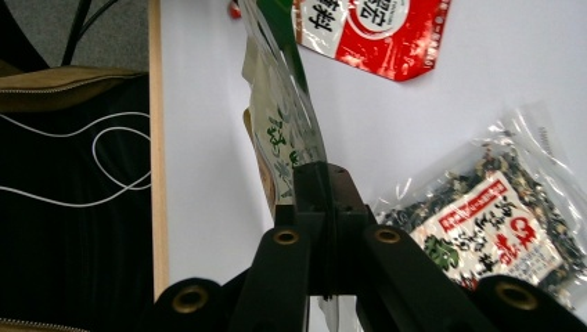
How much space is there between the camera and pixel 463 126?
0.306 metres

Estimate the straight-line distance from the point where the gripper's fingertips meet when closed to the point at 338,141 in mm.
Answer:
181

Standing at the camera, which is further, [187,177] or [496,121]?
[496,121]

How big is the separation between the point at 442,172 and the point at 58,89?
407 millimetres

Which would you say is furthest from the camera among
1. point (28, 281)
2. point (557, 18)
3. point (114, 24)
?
point (114, 24)

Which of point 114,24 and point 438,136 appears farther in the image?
point 114,24

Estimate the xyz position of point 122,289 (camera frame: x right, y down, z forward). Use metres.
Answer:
(-0.173, 0.126, 0.303)

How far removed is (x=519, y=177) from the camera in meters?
0.287

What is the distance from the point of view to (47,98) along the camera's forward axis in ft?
1.050

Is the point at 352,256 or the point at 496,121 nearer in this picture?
the point at 352,256

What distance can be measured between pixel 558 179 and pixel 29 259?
0.491 metres

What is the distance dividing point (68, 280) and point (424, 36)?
0.423 m

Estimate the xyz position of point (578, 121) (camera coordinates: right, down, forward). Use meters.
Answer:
(0.307, -0.048, 0.322)

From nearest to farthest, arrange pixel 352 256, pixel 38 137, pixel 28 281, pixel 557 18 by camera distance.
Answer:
pixel 352 256 → pixel 28 281 → pixel 38 137 → pixel 557 18

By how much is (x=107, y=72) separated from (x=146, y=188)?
16.3 cm

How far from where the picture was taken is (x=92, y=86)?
357 millimetres

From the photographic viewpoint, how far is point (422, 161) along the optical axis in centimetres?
29.3

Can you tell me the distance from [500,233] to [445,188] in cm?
6.4

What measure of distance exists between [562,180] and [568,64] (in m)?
0.141

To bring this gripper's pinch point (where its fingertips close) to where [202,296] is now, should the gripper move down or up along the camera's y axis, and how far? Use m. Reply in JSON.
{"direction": "down", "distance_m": 0.018}

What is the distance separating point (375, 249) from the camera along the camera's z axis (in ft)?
0.216

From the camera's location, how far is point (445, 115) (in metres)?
0.306

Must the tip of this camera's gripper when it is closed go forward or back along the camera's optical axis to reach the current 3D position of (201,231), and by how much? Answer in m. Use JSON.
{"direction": "forward", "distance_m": 0.147}

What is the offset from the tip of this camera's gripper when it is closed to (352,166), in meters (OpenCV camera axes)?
(0.047, -0.006, 0.172)

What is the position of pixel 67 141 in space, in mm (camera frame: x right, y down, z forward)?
(-240, -26, 317)

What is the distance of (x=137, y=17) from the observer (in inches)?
39.14

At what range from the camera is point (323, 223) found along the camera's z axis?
81 mm
